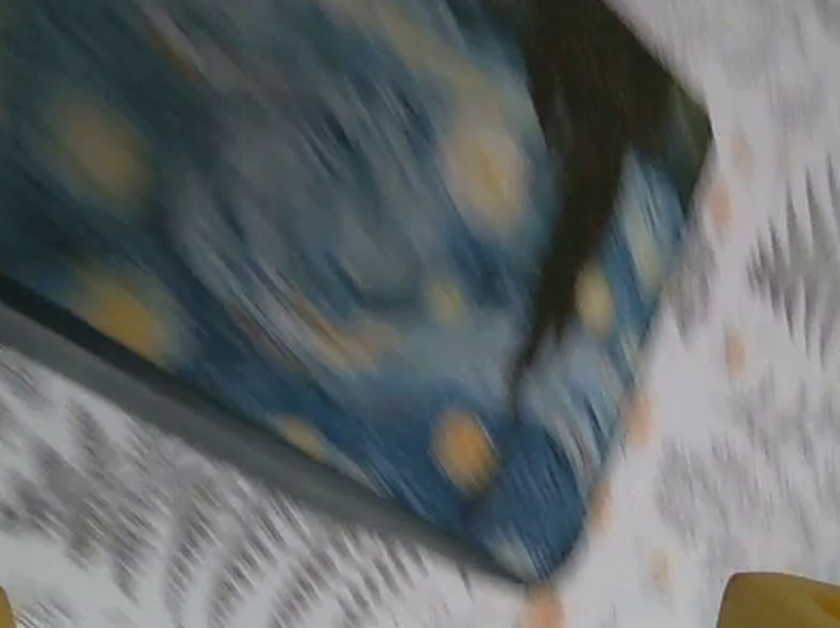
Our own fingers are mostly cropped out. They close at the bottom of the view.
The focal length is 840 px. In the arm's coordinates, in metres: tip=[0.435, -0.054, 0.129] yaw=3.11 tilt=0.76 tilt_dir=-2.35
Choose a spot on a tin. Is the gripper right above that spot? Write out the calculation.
Tin: pixel (238, 161)
Going straight down, the gripper lands at: (86, 495)
Error right in the image ≈ 0.004 m
Error up in the image ≈ 0.063 m
Image right, in the arm's axes = (cos(yaw), sin(yaw)) = (cos(3.11), sin(3.11)) = (-1.000, 0.032)
Image up, in the arm's axes = (-sin(yaw), cos(yaw)) = (-0.032, -1.000)
Move = error right · image right + error up · image up = 0.004 · (-1.000, 0.032) + 0.063 · (-0.032, -1.000) = (-0.006, -0.063) m
Goal = tip + move = (0.435, -0.054) + (-0.006, -0.063) = (0.429, -0.117) m
Length of the move = √((-0.006)² + (-0.063)²) = 0.063 m
Lined up (within 0.02 m)? 0.063 ≥ 0.02, so no
